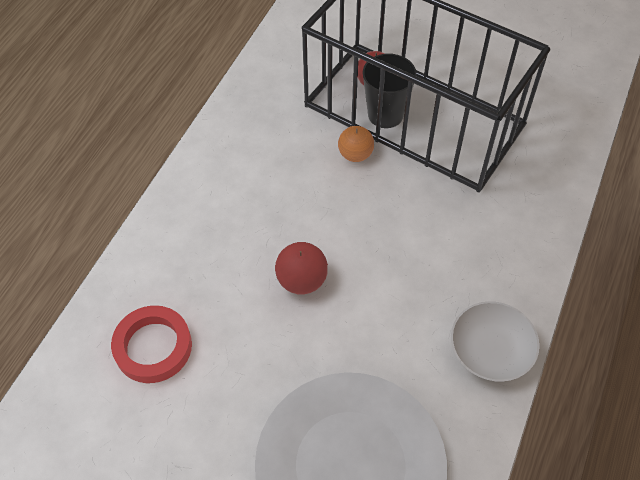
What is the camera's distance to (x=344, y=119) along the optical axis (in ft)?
4.48

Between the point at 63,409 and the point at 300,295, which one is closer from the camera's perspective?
the point at 63,409

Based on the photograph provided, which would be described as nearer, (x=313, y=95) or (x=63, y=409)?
(x=63, y=409)

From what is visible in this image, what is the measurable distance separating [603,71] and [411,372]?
2.306 ft

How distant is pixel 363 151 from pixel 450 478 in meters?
0.53

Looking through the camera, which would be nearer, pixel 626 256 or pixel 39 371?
pixel 39 371

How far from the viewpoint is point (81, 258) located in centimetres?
219.4

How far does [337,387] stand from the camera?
1102 millimetres

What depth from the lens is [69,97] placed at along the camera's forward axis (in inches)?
99.12

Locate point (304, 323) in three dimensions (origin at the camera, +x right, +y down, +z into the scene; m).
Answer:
(-0.023, 0.124, 1.170)

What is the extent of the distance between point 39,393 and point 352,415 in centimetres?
44.2

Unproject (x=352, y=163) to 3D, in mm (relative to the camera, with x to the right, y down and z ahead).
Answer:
(55, -129, 1330)

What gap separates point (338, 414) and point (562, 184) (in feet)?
1.79

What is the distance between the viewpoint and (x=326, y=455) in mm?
1059

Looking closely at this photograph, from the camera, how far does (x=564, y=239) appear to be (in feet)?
4.08

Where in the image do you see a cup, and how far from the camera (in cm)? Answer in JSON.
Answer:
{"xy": [391, 83], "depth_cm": 136.7}

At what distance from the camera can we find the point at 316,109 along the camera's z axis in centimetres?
138.2

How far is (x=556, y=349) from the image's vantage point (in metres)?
2.04
